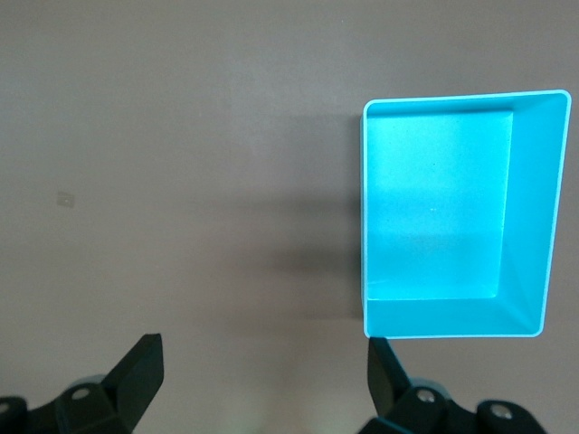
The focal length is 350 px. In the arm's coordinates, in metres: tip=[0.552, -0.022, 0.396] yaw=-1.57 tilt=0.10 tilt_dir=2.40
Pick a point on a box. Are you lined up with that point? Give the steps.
Box: pixel (452, 320)
Where the gripper would land: (299, 208)
Error right in the image ≈ 0.231 m
Error up in the image ≈ -0.164 m
Image right, in the arm's axes = (cos(yaw), sin(yaw)) = (cos(-1.57), sin(-1.57)) = (0.001, -1.000)
Image up, in the arm's axes = (-sin(yaw), cos(yaw)) = (1.000, 0.001)
Move = error right * image right + error up * image up = 0.231 * (0.001, -1.000) + (-0.164) * (1.000, 0.001) = (-0.164, -0.231) m
Target = tip + move = (0.552, -0.022) + (-0.164, -0.231) = (0.388, -0.253) m
Distance to move = sqrt((-0.164)^2 + (-0.231)^2) = 0.283 m
Lined up (within 0.02 m)? 0.283 >= 0.02, so no
